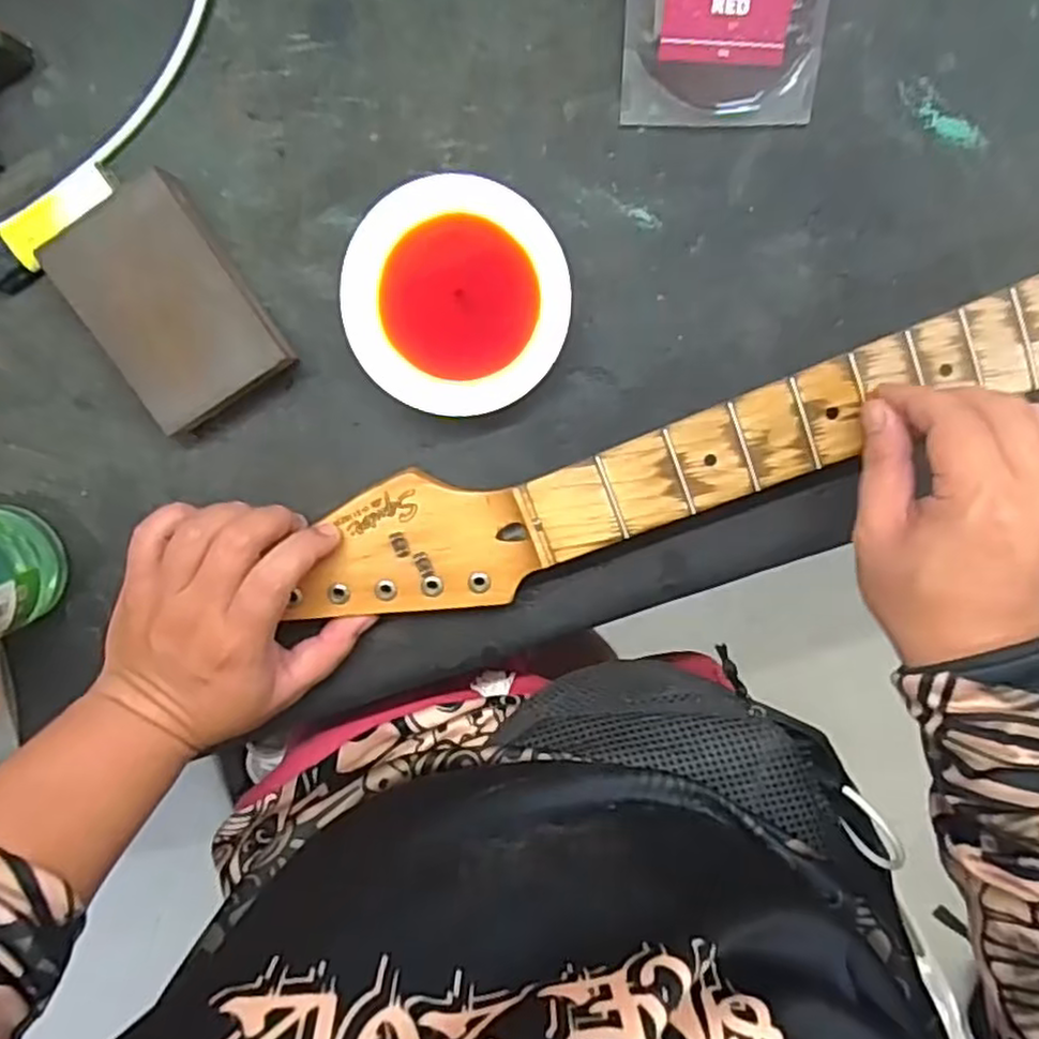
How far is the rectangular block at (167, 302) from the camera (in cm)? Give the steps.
Edges: (97, 207), (231, 404)
Actual size ≈ 11.3 cm
Apparent size = √((231 - 97)² + (404 - 207)²) = 238 px
Focal length ≈ 750 px
Distance from the camera = focal length × actual size / apparent size = 750 × 11.3 / 238 = 35.6 cm
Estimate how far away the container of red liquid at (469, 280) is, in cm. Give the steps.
Edges: (454, 172), (454, 417)
Actual size ≈ 11.6 cm
Apparent size = 417 - 172 = 245 px
Distance from the camera = focal length × actual size / apparent size = 750 × 11.6 / 245 = 35.5 cm
